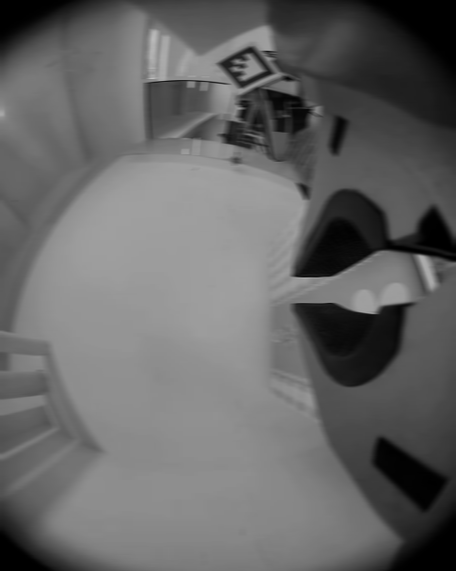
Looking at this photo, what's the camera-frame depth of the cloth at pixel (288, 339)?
The depth is 20.9 in.
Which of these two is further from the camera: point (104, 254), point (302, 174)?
Probably point (302, 174).
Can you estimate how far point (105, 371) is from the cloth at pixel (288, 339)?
Roughly 33.9 in.
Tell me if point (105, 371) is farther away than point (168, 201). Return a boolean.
False
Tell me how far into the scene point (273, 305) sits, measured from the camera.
That's 27.6 in.
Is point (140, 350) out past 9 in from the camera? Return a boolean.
True
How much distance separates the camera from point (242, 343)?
Roughly 27.0 in from the viewpoint.
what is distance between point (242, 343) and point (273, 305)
Approximately 9.9 in.
